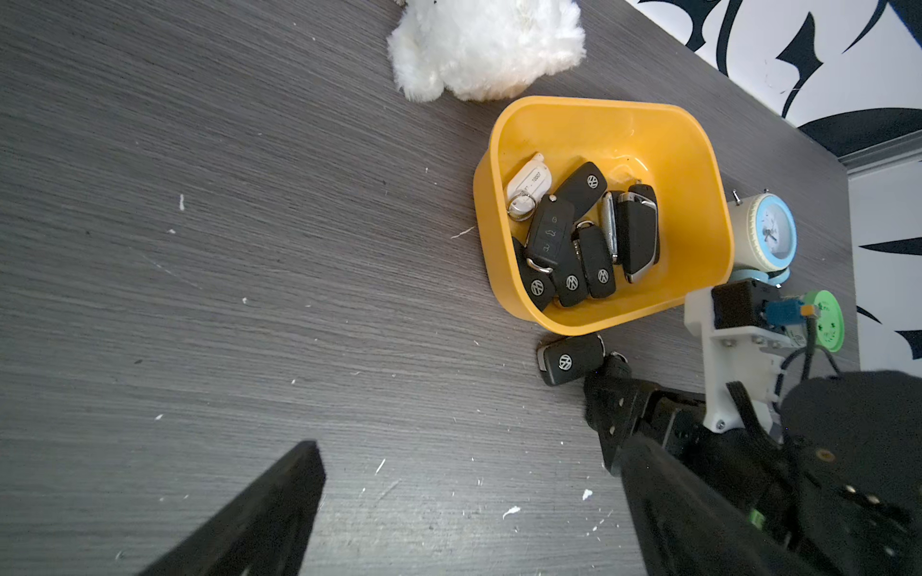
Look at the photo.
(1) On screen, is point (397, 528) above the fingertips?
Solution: No.
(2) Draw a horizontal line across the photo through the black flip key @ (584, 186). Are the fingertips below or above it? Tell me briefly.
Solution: The fingertips appear below the black flip key @ (584, 186) in the photo.
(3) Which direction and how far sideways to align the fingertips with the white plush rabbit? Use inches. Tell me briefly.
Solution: For the white plush rabbit: 0.3in right.
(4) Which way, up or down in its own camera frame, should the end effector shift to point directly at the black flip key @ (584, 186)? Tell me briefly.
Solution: That's a move up.
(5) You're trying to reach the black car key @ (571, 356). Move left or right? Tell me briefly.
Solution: Confirmed: right.
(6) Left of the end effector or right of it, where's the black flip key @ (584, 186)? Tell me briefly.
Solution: Should be right.
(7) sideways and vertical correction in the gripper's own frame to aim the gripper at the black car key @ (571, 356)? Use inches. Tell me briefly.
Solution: Go 3.5in right and 3.7in down.
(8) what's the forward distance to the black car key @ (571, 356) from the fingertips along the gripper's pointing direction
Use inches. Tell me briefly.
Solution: About 6.2in.
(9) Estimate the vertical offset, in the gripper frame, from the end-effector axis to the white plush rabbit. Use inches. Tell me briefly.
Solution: Looks like 4.8in up.
